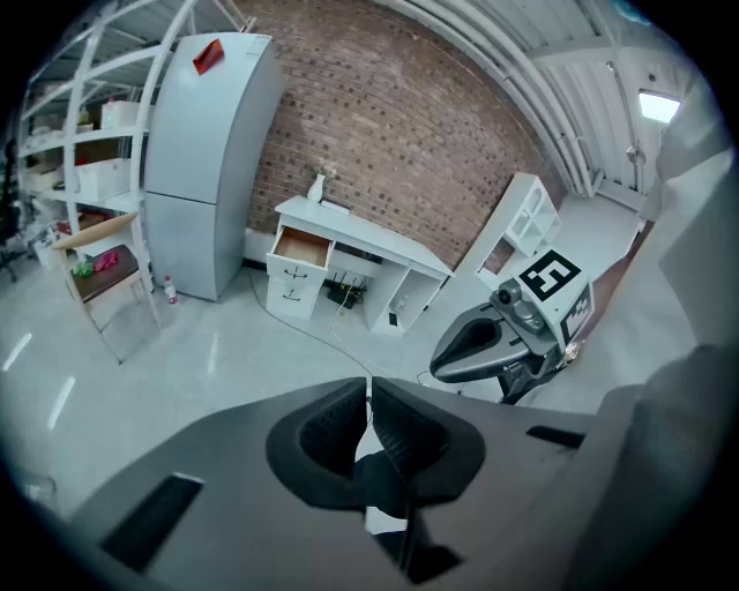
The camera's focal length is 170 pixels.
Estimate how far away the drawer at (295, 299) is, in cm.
124.9
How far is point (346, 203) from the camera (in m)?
1.499
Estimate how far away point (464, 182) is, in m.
1.574
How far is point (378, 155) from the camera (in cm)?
129.4
